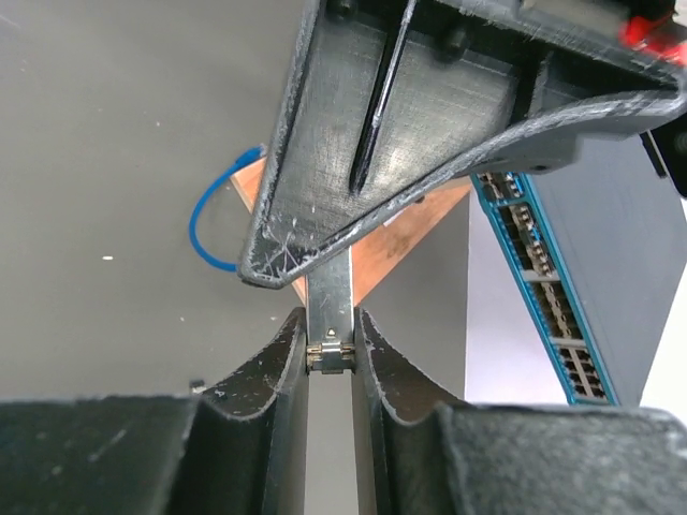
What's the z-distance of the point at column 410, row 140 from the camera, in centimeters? I'd say 11.0 centimeters.
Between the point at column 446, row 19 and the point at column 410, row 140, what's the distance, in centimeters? Around 3.0 centimeters.
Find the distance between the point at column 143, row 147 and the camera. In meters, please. About 0.407 meters from the camera.
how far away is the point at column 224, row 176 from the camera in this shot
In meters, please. About 0.456 meters from the camera.
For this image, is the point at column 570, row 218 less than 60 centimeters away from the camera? Yes
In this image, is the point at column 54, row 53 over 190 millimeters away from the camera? Yes
